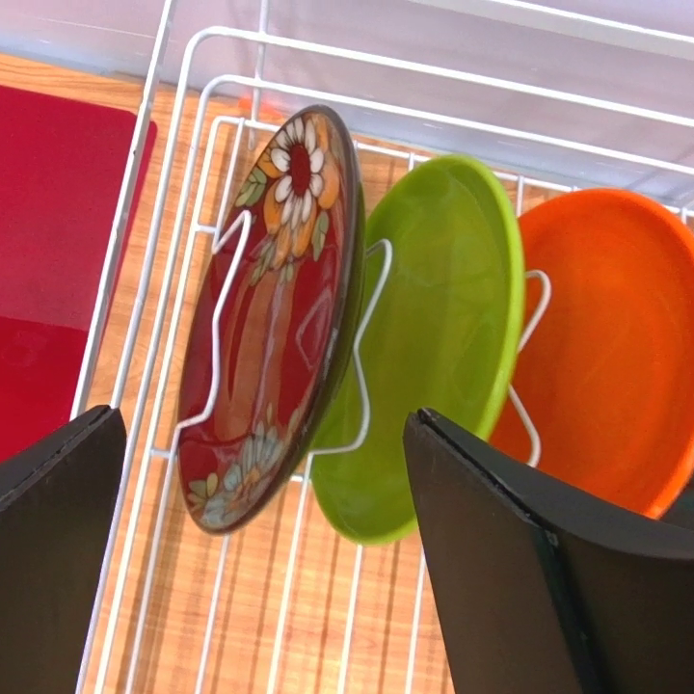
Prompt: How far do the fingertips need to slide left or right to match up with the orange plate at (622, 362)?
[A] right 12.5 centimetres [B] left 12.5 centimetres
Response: [A] right 12.5 centimetres

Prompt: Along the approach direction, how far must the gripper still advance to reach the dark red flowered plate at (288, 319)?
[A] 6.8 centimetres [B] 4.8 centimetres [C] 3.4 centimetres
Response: [B] 4.8 centimetres

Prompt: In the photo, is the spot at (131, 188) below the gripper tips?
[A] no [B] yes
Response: [A] no

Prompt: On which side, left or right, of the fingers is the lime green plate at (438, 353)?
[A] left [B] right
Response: [B] right

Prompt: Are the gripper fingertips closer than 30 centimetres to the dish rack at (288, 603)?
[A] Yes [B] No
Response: [A] Yes

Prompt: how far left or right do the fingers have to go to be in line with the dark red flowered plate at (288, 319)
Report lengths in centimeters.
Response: right 0.9 centimetres

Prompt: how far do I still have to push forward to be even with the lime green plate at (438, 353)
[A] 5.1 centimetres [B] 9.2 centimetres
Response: [A] 5.1 centimetres

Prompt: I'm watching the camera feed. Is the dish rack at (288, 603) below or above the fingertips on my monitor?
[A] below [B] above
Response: [A] below

